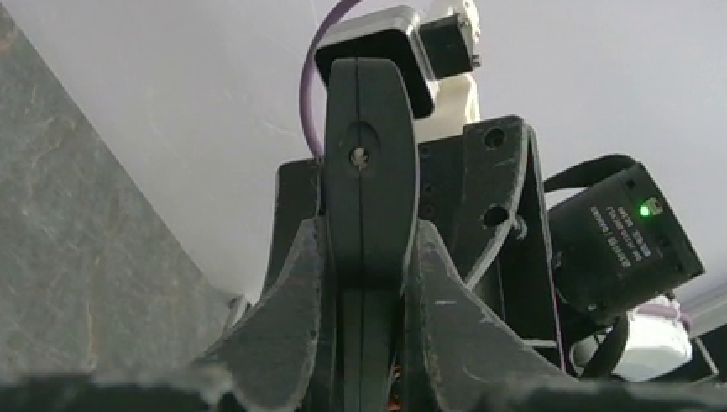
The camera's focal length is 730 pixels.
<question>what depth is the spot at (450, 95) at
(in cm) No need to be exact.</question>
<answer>Estimated at 29 centimeters.</answer>
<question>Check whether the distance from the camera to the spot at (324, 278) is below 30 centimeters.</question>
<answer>Yes.</answer>
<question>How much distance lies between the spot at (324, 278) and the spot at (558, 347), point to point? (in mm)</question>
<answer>That's roughly 150 millimeters.</answer>
